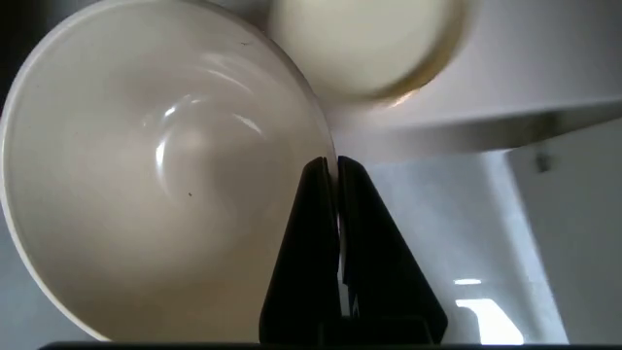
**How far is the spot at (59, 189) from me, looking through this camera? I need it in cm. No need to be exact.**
It's 16 cm away.

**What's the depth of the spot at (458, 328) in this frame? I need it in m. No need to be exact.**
Depth: 0.61 m.

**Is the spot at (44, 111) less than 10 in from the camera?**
Yes.

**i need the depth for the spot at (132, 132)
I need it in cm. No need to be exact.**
Roughly 17 cm from the viewpoint.

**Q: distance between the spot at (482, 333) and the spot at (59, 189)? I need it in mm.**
~698 mm

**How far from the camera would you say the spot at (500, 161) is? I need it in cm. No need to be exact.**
I'd say 59 cm.

